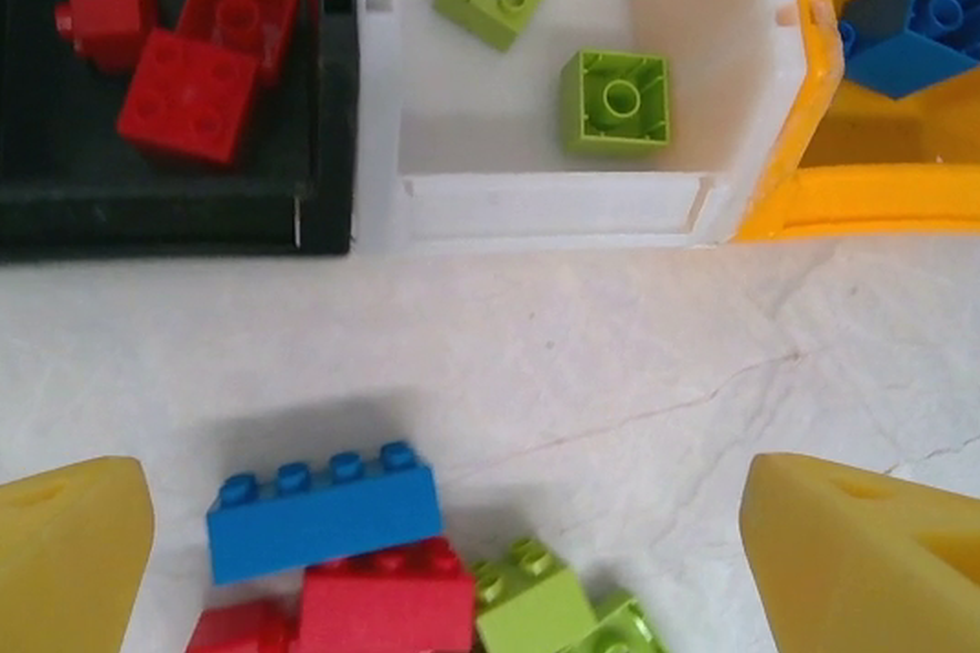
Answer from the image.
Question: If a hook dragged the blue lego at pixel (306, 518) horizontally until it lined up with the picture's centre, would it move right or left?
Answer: right

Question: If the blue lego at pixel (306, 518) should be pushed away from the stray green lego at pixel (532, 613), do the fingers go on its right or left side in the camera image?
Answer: right

